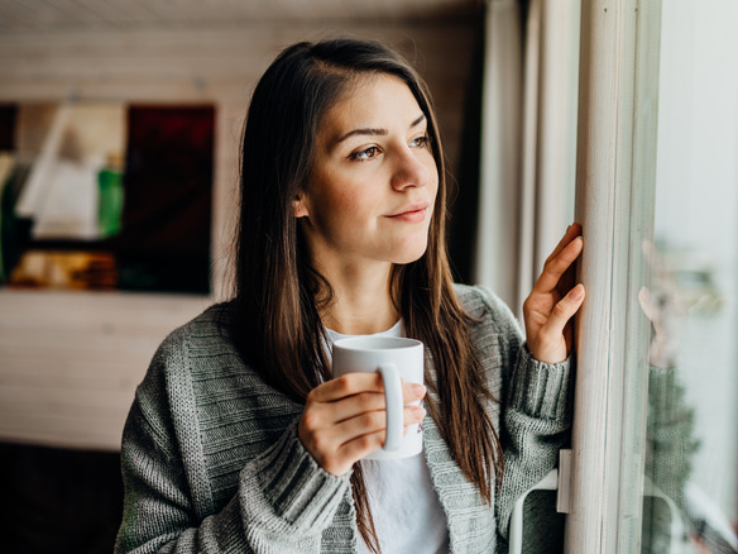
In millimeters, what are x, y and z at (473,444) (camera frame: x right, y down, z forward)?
(156, 252, 919)

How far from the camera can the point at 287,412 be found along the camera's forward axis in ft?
3.04

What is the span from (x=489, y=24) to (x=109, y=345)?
243 cm

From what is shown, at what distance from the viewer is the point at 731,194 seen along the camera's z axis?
484 millimetres

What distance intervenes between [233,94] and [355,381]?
2.70 m

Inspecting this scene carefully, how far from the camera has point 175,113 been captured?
120 inches

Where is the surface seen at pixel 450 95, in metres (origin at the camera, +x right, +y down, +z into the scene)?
(0.40, -0.89, 2.98)

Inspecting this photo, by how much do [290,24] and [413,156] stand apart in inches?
93.8

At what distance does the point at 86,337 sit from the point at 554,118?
266 cm

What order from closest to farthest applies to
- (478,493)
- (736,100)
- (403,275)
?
(736,100), (478,493), (403,275)

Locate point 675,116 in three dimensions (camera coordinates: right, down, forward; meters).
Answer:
(0.31, -0.16, 0.64)

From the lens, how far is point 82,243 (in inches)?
122

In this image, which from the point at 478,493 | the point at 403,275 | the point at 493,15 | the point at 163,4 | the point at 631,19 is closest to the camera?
the point at 631,19

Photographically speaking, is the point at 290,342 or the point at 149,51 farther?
the point at 149,51

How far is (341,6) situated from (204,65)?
0.79 metres

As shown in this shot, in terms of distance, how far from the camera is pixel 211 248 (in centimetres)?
306

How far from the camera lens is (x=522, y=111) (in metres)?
1.98

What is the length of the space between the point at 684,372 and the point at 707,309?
93mm

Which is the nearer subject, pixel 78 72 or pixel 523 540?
pixel 523 540

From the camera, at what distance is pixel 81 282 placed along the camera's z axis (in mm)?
3124

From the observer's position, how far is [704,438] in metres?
0.53

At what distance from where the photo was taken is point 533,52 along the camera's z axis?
1910mm

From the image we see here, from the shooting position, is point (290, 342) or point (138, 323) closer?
point (290, 342)
